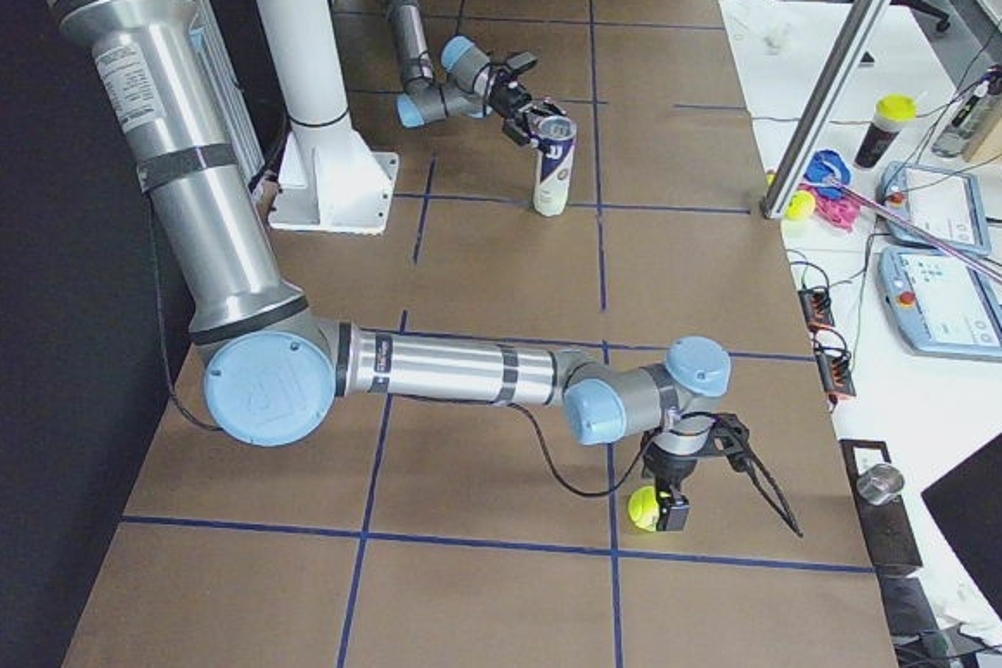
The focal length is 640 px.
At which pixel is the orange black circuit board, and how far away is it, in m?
(815, 301), 1.381 m
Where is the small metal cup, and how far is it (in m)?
(881, 483), 1.083 m
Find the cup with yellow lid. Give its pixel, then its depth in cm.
(892, 111), 156.2 cm
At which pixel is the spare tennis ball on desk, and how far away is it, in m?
(800, 205), 1.545 m
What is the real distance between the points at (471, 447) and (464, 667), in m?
0.35
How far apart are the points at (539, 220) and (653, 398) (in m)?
0.79
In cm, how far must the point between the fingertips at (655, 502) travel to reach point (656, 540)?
7.8
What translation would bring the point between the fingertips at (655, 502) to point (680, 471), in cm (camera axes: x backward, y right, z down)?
12.1, 0.3, -7.0
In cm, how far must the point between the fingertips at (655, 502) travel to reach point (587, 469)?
14.0
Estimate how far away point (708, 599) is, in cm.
96.4
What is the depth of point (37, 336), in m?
0.92
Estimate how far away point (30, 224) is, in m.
0.88
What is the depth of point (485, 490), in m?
1.06
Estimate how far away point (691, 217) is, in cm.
144.5
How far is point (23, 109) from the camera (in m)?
0.85
